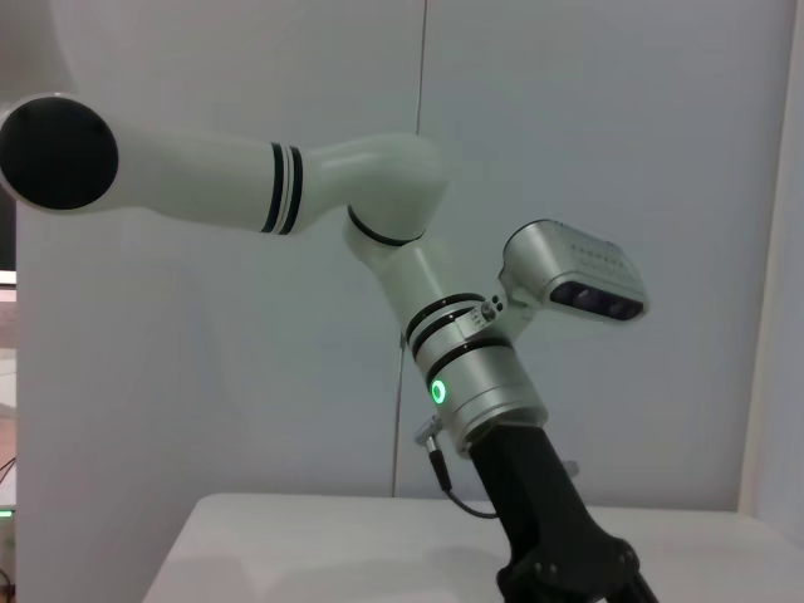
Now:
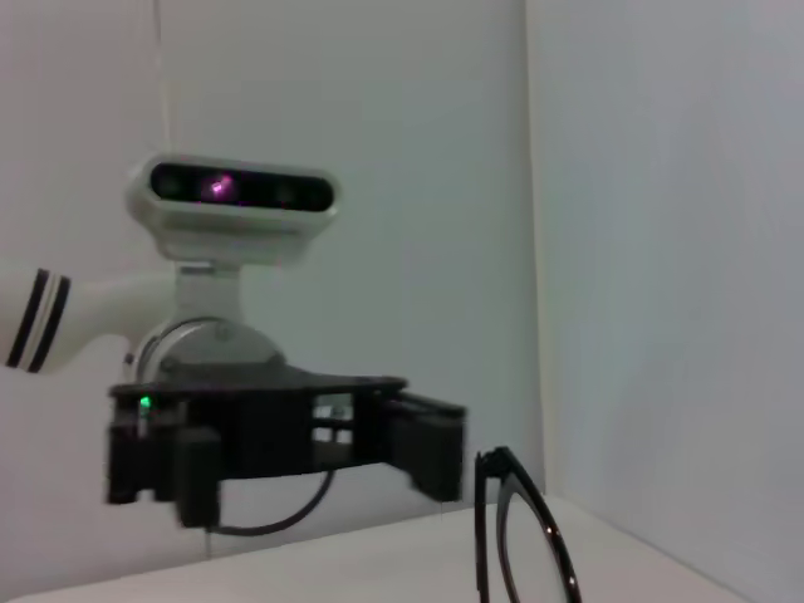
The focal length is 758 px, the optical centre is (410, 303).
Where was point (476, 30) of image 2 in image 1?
[735, 20]
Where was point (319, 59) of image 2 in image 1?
[568, 33]
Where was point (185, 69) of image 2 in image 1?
[440, 31]
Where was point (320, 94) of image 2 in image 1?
[563, 68]
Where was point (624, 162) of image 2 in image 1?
out of view
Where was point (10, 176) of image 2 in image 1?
[272, 112]
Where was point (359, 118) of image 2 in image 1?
[597, 96]
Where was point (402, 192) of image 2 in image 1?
[627, 176]
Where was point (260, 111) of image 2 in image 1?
[502, 78]
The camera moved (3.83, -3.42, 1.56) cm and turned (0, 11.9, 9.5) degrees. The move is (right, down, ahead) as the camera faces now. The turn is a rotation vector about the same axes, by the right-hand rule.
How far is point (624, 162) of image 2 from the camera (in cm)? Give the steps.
Match in image 1: out of view, so can't triangulate
Depth by eye ≈ 68.1 cm
